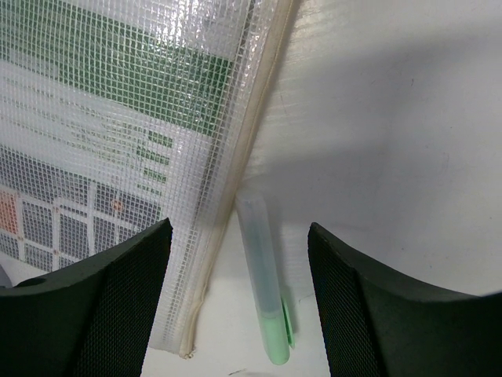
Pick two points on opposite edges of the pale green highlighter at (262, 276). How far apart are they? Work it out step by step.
Actual size ≈ 1.6 cm
Edge pixels: (250, 279), (277, 273)
Size in pixels = √((277 − 250)² + (279 − 273)²) = 28 px
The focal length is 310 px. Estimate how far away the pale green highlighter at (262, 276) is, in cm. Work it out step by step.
Distance = focal length × actual size ÷ size in pixels = 310 × 1.6 ÷ 28 = 17.7 cm
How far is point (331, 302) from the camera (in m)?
0.106
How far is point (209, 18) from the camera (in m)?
0.131
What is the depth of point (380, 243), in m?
0.171
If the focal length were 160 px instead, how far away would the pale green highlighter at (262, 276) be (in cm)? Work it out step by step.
Distance = focal length × actual size ÷ size in pixels = 160 × 1.6 ÷ 28 = 9.1 cm
